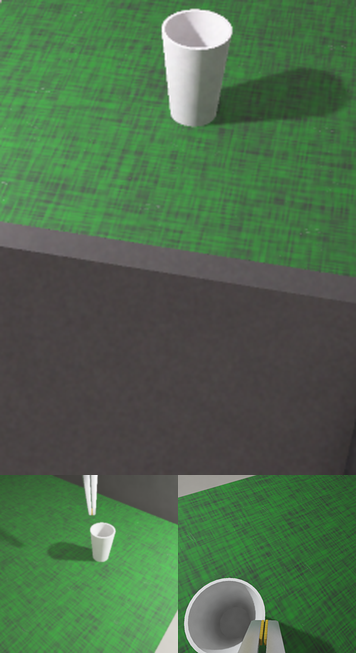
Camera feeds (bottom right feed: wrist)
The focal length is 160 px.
> In order to align with the cup, should the arm translate left or right?
Left.
> What's the approach distance from the fingertips to the cup?
0.134 meters.
